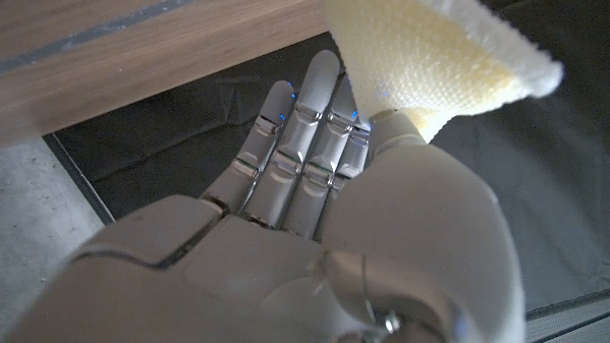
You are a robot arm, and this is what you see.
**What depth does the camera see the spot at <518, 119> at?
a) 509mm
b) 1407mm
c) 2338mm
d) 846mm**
a) 509mm

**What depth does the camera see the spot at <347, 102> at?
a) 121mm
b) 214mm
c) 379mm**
a) 121mm

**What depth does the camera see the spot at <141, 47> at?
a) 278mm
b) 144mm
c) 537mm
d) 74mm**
a) 278mm

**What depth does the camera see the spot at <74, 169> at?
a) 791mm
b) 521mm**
b) 521mm

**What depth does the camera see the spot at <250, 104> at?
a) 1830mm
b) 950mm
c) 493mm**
c) 493mm

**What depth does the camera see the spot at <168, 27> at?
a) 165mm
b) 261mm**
b) 261mm

